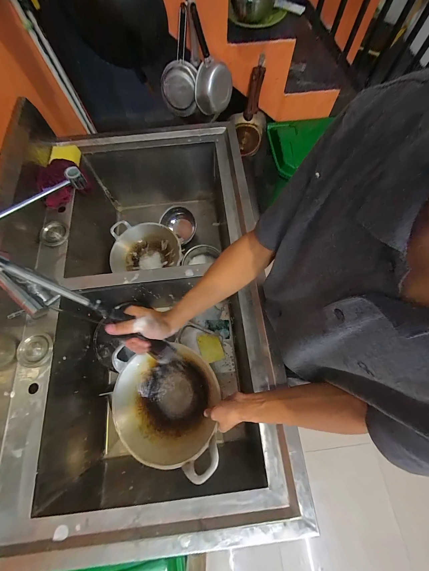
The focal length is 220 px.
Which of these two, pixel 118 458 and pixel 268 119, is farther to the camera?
pixel 268 119

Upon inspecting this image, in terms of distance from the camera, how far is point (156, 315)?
0.384 metres

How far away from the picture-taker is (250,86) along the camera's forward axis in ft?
3.536

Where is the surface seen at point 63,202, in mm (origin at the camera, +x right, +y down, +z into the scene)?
(-505, -279, 724)

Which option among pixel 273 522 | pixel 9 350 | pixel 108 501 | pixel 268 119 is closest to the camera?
pixel 273 522

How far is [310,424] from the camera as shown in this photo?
388mm

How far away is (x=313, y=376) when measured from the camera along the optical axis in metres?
0.427

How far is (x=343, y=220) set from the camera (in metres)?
0.235

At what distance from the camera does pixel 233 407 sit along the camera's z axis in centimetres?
46.7

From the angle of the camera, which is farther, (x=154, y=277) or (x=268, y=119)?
(x=268, y=119)

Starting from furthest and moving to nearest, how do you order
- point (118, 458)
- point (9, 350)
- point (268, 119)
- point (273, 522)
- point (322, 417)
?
1. point (268, 119)
2. point (118, 458)
3. point (9, 350)
4. point (273, 522)
5. point (322, 417)

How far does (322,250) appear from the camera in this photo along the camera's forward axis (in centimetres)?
26.9

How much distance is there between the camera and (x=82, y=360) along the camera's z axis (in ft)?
2.267

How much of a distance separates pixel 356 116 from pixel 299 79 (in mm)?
1310

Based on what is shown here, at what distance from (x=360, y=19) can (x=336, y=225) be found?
56.00 inches

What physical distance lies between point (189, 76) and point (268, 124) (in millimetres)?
548

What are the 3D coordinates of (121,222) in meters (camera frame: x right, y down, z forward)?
(-0.400, -0.272, 0.934)

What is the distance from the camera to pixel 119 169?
892 millimetres

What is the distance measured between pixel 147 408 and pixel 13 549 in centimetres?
33.2

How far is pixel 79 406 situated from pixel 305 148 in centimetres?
158.6

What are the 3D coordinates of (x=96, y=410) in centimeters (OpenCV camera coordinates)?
(-39.1, 41.6, 71.5)

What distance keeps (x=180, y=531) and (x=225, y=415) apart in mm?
231

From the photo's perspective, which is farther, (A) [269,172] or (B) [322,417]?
(A) [269,172]
